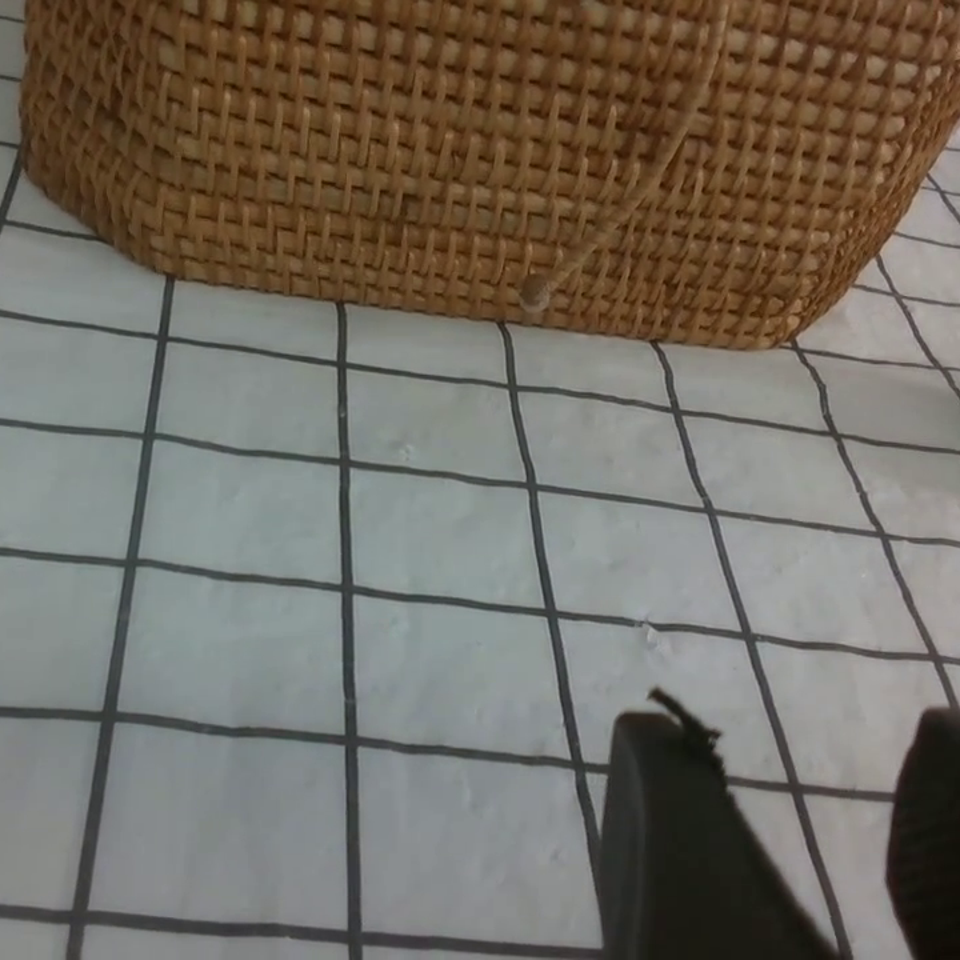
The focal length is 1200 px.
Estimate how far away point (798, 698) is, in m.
0.27
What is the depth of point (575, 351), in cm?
34.6
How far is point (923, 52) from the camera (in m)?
0.30
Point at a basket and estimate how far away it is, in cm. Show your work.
Pixel: (486, 147)
Edge pixels: (28, 174), (924, 174)
Apparent size = 924 - 28 = 896 px
Physical size ≈ 25.3 cm
Depth = focal length · physical size / apparent size = 1200 · 25.3 / 896 = 33.9 cm
